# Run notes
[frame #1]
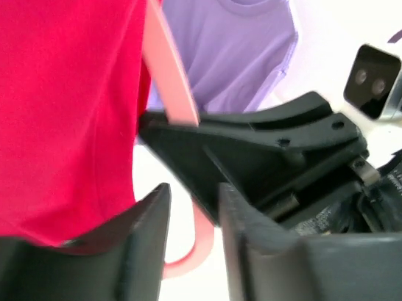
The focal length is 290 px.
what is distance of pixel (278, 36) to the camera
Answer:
Approximately 52.1 cm.
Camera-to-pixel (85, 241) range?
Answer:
Approximately 7.4 cm.
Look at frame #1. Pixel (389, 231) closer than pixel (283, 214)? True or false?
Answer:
False.
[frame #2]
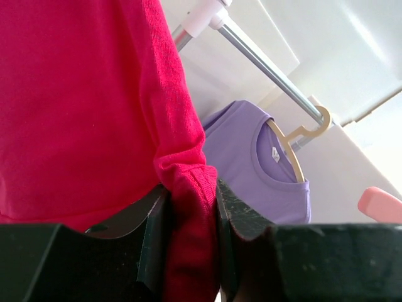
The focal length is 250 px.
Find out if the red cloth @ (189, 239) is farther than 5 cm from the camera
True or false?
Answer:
True.
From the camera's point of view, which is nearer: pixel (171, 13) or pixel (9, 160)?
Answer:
Pixel (9, 160).
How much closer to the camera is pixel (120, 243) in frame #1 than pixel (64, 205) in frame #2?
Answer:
8.0 cm.
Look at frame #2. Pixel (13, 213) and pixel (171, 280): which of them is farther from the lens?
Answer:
Pixel (13, 213).
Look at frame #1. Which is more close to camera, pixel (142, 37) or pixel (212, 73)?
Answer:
Pixel (142, 37).
